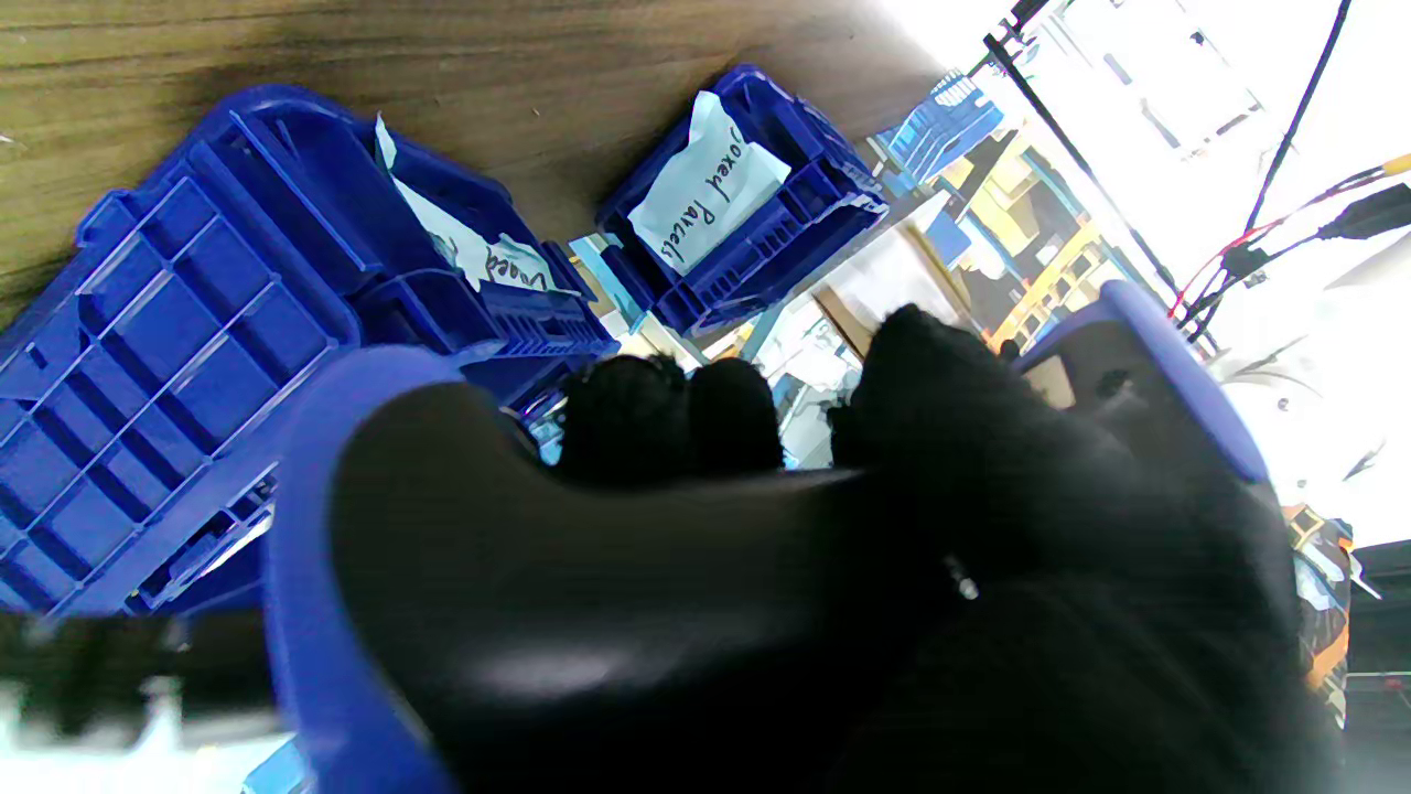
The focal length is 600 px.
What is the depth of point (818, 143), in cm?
47.3
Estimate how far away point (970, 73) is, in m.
1.06
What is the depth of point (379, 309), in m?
0.22
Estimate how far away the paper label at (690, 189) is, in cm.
51.2
